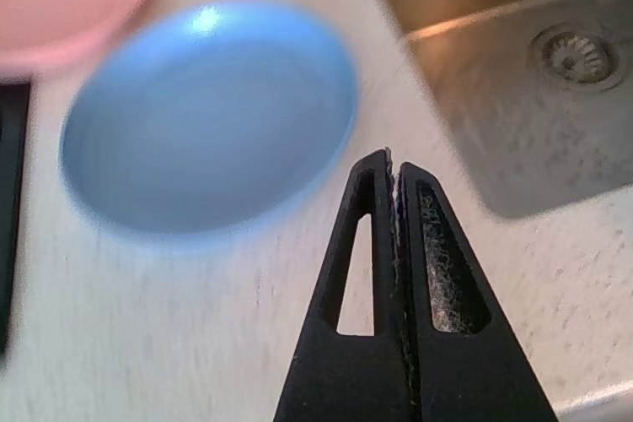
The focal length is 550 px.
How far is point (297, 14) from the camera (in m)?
0.40
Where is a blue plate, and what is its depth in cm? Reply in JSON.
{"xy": [208, 116], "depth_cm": 39.2}
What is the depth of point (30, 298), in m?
0.33
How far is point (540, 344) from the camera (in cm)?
27.6
